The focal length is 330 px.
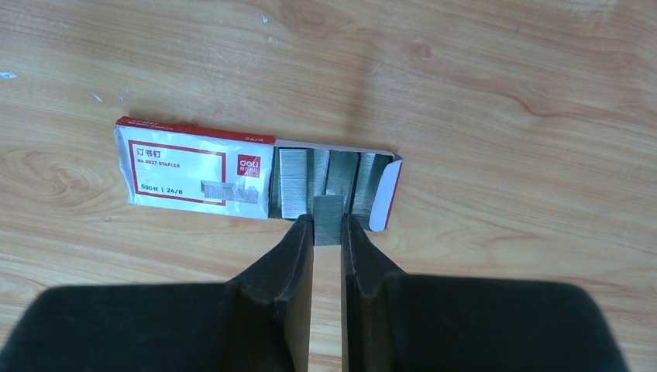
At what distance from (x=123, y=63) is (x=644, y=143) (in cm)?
23.4

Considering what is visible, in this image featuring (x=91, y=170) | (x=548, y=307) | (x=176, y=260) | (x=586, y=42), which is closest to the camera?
(x=548, y=307)

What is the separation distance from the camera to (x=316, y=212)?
0.509ft

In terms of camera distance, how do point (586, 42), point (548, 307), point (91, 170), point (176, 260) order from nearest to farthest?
point (548, 307) → point (586, 42) → point (91, 170) → point (176, 260)

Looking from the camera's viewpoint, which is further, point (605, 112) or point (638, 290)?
point (638, 290)

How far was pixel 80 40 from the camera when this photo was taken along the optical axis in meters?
0.135

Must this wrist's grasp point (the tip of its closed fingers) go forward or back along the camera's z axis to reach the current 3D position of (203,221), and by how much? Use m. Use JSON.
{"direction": "forward", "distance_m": 0.024}

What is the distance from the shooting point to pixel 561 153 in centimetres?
15.4

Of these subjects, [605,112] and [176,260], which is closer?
[605,112]

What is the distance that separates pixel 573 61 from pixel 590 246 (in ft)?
0.336

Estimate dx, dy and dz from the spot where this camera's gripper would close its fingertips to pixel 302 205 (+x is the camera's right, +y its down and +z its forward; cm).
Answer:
(-0.5, -0.8, 0.8)

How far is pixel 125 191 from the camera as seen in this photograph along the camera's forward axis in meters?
0.166

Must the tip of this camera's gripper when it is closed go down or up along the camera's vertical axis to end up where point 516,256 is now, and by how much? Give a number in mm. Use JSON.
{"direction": "down", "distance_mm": 22}

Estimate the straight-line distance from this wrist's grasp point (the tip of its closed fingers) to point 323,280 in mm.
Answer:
56

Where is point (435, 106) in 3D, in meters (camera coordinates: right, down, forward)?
(0.048, -0.034, 0.145)

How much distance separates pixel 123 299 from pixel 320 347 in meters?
0.207

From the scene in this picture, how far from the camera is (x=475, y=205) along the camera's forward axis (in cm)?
16.7

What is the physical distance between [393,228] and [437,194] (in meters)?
0.029

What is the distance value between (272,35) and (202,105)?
0.043m

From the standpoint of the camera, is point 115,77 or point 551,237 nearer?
point 115,77

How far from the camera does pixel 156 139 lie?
0.142 metres

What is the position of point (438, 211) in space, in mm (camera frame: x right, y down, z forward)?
(58, 14, 169)

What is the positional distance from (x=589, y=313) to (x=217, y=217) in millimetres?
162

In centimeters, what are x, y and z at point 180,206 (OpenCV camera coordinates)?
(-6.8, 1.1, 15.6)

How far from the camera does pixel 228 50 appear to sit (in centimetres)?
13.6

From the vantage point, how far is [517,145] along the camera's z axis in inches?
6.01

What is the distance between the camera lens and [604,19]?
129 mm
